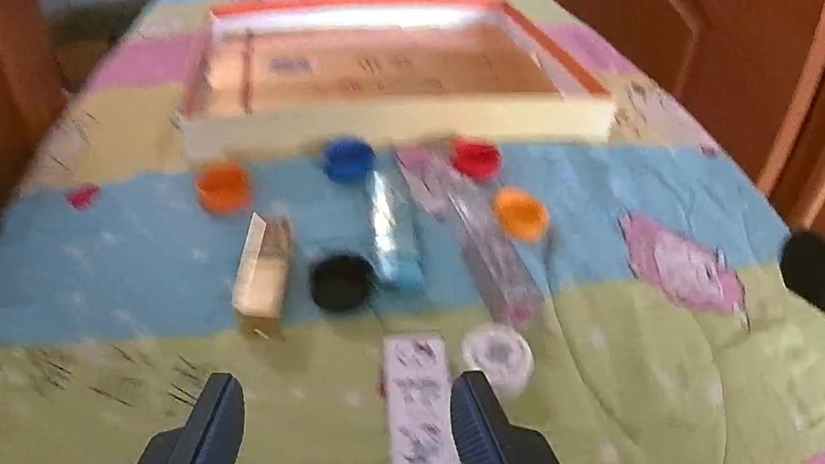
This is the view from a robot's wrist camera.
Q1. Moving the blue cap @ (347, 158) only sideways to close the gap with the red cap @ (476, 158), does it go left or right?
A1. right

Q2. If the image is split into two equal columns numbered 0 and 1 from the left, which holds the orange cap @ (223, 186), column 1 or column 0?
A2. column 0

Q3. Which way, left or right in the camera's view, would the orange cap @ (223, 186) move if kicked on the side turned away from the round white lid @ (496, 356)?
A3. right

